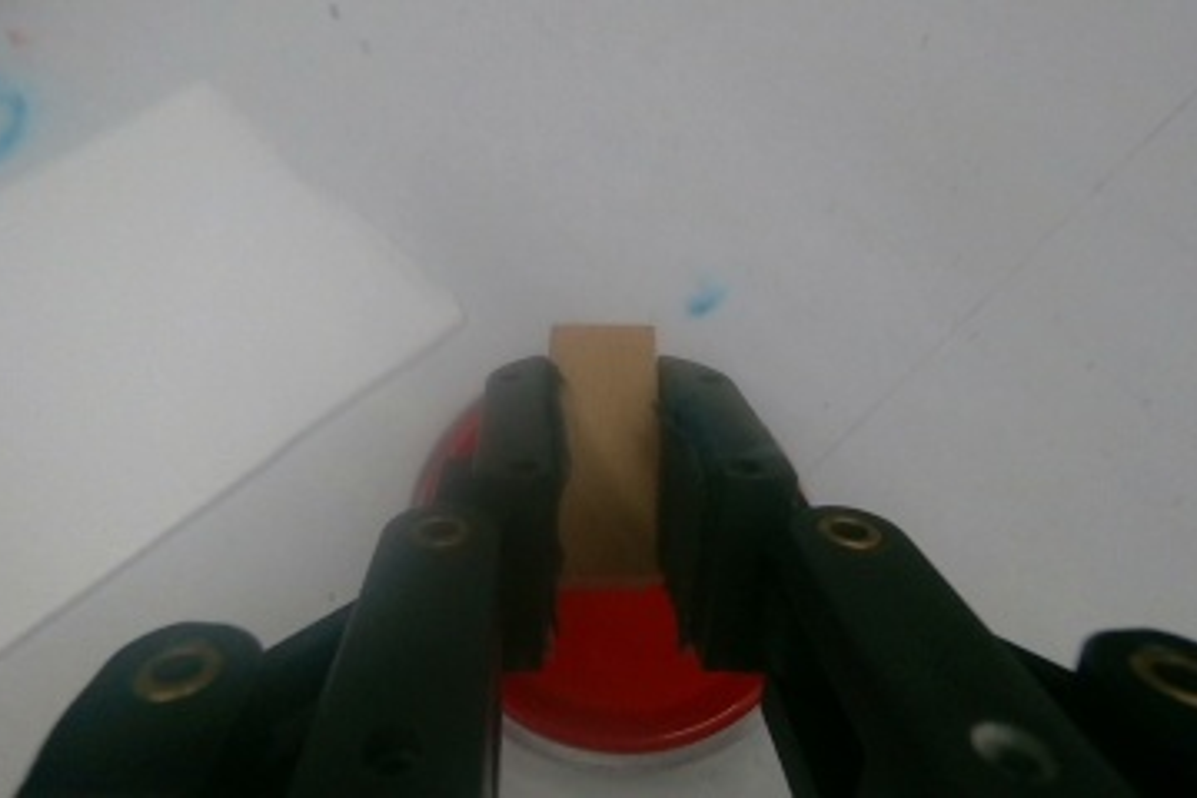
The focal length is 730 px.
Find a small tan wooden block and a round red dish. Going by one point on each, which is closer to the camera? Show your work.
Small tan wooden block: pixel (606, 433), depth ≈ 9.8 cm
Round red dish: pixel (623, 656), depth ≈ 12.9 cm
Compare the depths: 9.8 < 12.9
Closer: small tan wooden block
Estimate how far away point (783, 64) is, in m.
0.218
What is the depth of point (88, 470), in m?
0.151
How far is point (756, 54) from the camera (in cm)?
21.9
